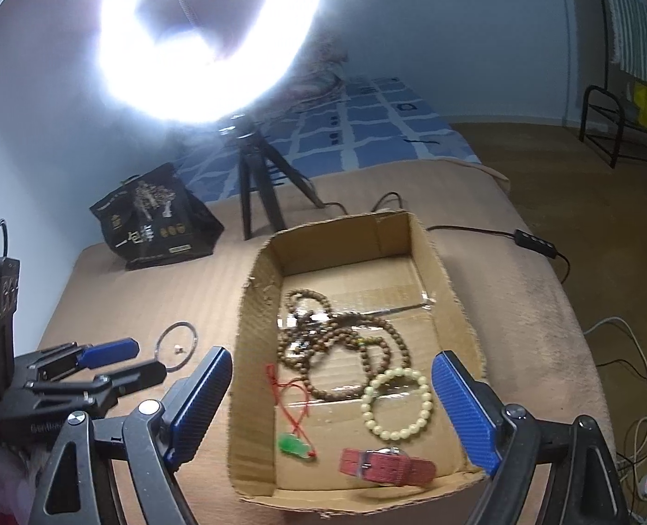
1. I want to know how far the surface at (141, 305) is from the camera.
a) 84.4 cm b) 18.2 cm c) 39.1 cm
c
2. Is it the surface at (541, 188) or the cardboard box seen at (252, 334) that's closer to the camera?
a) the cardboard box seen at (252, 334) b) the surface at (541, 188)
a
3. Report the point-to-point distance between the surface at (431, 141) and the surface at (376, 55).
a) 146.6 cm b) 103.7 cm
b
